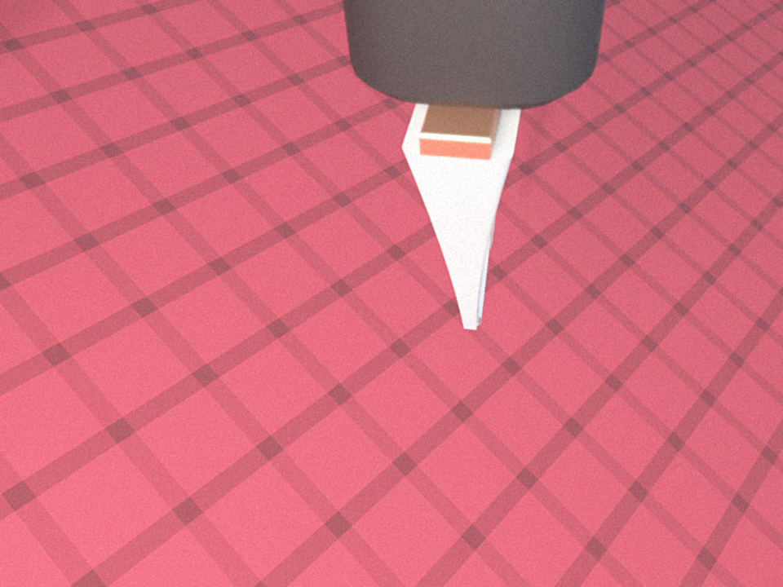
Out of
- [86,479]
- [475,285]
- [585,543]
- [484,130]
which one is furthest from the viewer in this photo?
[585,543]

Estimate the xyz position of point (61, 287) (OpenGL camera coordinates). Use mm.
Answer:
(-147, 3, -346)

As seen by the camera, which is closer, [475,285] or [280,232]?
[475,285]

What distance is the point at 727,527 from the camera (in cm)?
39.2

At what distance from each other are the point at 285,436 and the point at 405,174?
0.630 feet

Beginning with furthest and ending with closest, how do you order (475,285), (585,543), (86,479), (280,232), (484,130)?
1. (280,232)
2. (585,543)
3. (86,479)
4. (475,285)
5. (484,130)

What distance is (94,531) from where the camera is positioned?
0.958 ft

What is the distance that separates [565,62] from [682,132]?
484mm

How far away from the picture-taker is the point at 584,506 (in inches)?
14.61

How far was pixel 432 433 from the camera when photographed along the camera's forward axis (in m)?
0.367

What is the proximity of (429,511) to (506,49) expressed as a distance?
237 millimetres

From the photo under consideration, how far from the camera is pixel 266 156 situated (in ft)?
1.427

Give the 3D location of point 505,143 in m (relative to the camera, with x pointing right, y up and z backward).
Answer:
(0.025, 0.034, -0.173)

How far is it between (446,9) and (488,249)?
5.02 inches

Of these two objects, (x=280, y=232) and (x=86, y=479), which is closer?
(x=86, y=479)

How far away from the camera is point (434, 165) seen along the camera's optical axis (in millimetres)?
175

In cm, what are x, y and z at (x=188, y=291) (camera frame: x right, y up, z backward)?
(-9.6, 0.1, -36.7)

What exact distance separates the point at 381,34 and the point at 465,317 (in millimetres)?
110

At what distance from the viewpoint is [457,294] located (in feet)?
0.763

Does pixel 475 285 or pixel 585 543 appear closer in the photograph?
pixel 475 285

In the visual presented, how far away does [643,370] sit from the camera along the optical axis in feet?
1.433

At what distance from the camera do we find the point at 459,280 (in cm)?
22.4

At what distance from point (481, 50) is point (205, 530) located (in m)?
0.226
